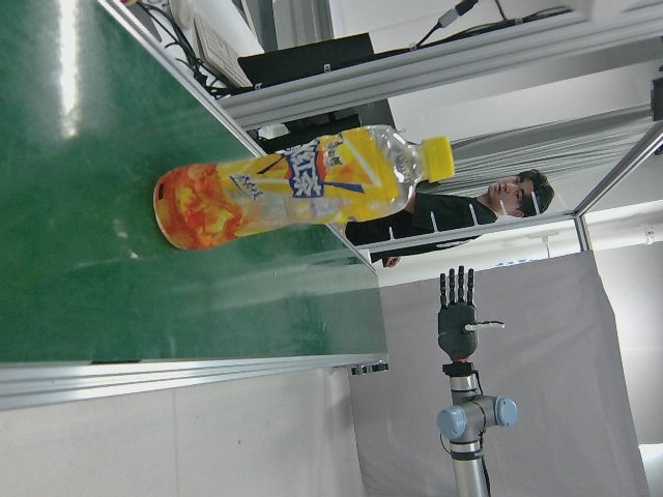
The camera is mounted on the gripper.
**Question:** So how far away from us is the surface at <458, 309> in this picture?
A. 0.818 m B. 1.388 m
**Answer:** B

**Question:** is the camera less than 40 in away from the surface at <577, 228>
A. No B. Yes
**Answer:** A

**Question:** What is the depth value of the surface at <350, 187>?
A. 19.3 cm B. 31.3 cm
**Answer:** B

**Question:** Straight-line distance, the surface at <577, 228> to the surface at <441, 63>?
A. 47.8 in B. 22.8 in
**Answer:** A

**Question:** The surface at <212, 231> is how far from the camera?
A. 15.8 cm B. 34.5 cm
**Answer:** B

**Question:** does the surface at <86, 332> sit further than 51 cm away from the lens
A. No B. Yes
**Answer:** A

